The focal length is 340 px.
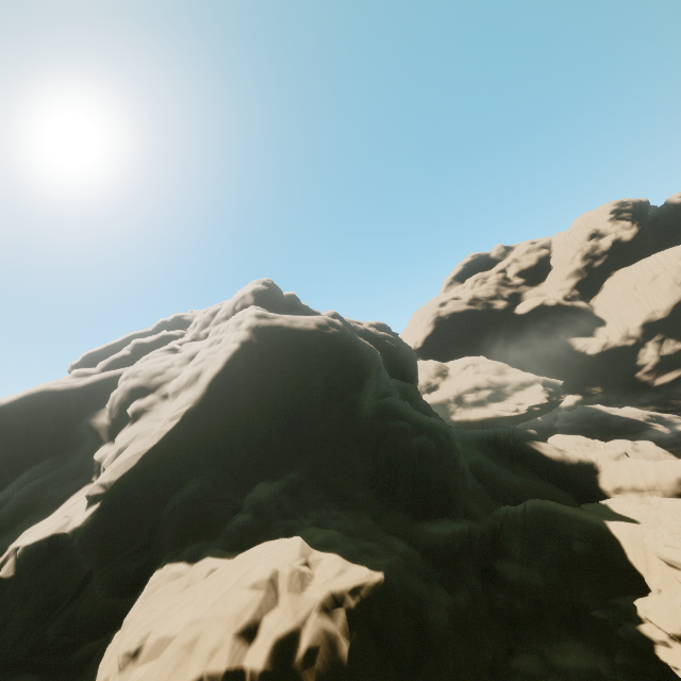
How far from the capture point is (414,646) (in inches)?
444

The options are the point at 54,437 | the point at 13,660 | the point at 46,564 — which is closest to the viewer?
the point at 13,660

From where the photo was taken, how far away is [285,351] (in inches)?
1025

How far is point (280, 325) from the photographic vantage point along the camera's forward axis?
27.9 metres

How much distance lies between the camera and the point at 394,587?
38.6 feet

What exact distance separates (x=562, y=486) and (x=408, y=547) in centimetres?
2209

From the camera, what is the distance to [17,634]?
13.8 meters

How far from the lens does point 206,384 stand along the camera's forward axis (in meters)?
22.0

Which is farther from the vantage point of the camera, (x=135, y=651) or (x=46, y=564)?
(x=46, y=564)

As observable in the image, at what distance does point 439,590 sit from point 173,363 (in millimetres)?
24631

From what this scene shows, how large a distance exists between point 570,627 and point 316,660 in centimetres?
1085

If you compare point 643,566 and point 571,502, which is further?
point 571,502

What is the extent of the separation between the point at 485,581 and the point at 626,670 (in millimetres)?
6356

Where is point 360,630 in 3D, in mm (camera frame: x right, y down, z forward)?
(575, 8469, 9945)

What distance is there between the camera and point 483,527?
1858 cm

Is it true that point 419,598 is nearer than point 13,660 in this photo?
Yes

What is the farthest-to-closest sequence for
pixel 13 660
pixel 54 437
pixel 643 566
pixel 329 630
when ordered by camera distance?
pixel 54 437 → pixel 13 660 → pixel 643 566 → pixel 329 630

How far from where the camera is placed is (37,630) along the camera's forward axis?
45.5 feet

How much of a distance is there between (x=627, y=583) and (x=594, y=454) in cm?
2324

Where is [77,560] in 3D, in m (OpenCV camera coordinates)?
(-12.10, 10.09, 15.64)

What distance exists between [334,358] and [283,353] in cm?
395

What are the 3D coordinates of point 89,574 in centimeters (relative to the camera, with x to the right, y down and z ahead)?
(-1132, 1055, 1538)

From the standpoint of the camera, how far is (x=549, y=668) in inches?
481
